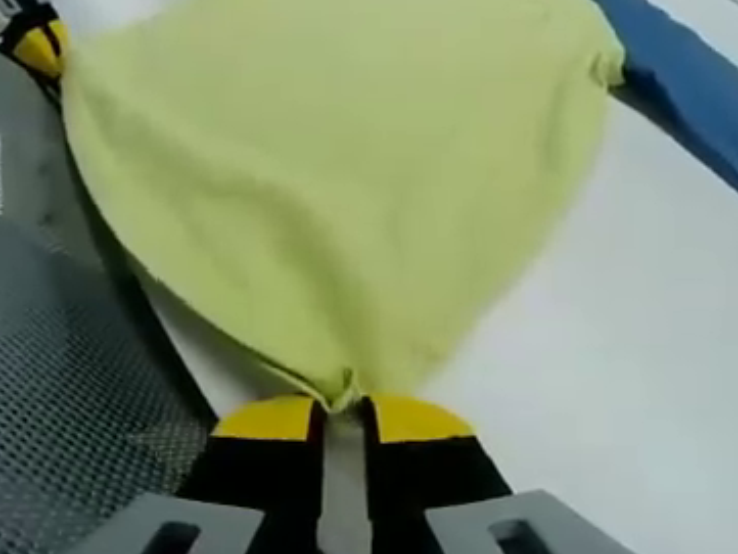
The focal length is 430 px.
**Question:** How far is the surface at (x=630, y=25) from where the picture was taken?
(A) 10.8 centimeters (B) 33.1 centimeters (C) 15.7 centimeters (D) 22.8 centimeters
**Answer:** (D) 22.8 centimeters

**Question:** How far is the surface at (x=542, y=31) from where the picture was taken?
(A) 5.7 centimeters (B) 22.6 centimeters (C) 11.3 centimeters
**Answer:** (B) 22.6 centimeters

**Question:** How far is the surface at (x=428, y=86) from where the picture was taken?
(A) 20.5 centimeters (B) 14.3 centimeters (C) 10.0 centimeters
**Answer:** (A) 20.5 centimeters

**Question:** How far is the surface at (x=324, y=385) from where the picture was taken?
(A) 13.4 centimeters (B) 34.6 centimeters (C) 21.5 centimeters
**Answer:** (A) 13.4 centimeters

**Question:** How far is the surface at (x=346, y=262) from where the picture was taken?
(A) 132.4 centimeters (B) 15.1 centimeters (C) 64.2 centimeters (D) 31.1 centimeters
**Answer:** (B) 15.1 centimeters

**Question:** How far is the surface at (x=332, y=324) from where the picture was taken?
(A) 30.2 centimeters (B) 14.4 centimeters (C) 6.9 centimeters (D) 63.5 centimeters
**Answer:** (B) 14.4 centimeters

